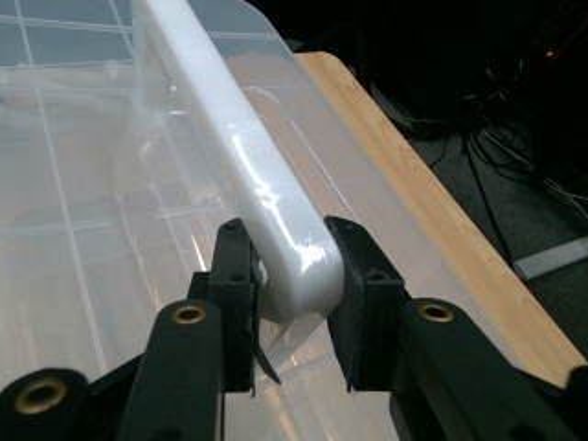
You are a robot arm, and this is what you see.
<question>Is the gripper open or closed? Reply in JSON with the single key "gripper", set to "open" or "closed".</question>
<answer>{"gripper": "open"}</answer>
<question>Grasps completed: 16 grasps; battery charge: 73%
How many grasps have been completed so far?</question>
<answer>16 grasps</answer>
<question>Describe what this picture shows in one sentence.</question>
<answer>Two black gripper jaws are on either side of a white plastic handle attached to a clear plastic container on a wooden table, with cables on the dark floor beyond.</answer>
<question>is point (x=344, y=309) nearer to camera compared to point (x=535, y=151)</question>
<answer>yes</answer>
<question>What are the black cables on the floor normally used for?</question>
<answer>They are normally used to carry power or signals between devices.</answer>
